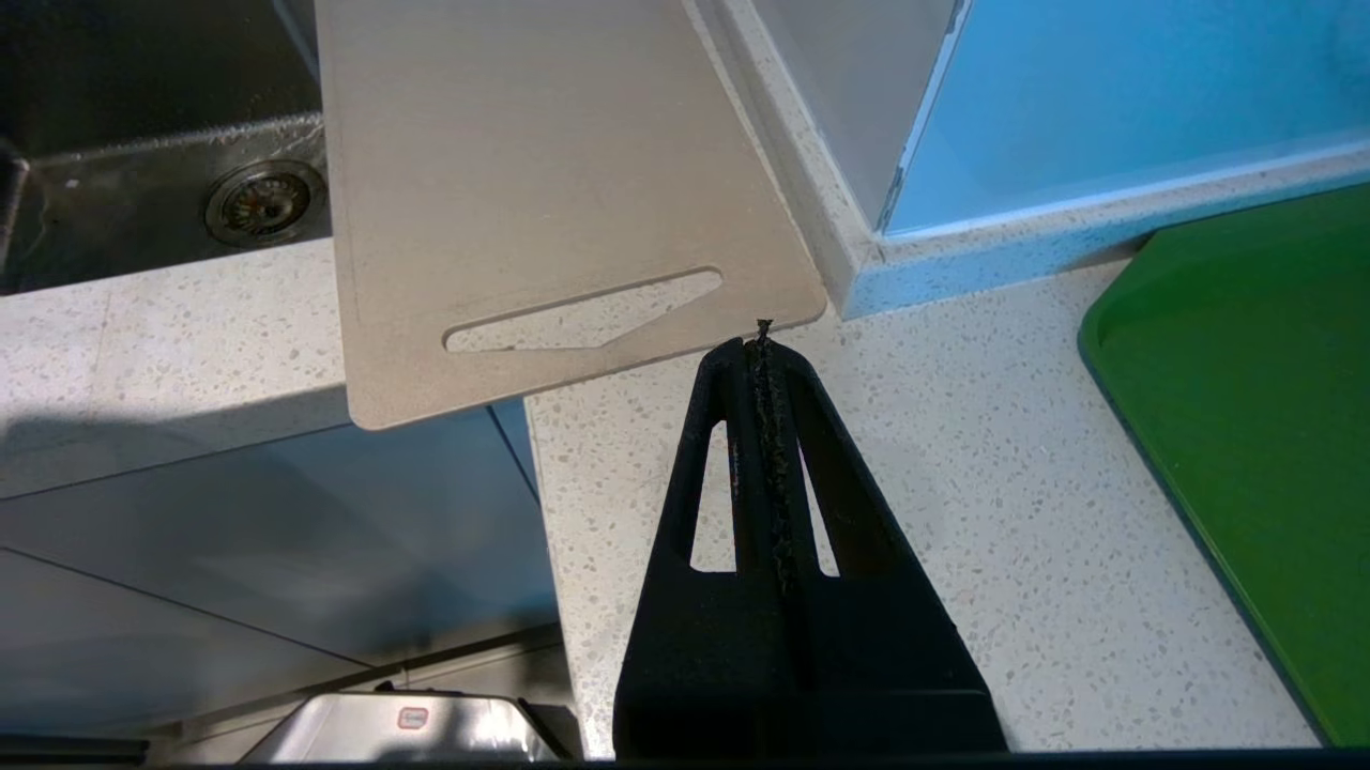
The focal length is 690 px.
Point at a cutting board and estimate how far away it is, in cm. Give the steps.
Position in the image: (549, 180)
Edges: (332, 215), (766, 174)
Size in the image = sqrt((766 - 332)^2 + (215 - 174)^2) = 436 px
Physical size ≈ 26.5 cm
Distance = focal length * physical size / size in the image = 690 * 26.5 / 436 = 41.9 cm
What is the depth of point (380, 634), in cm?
87.8
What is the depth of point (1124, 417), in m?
0.365
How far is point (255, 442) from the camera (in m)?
0.381
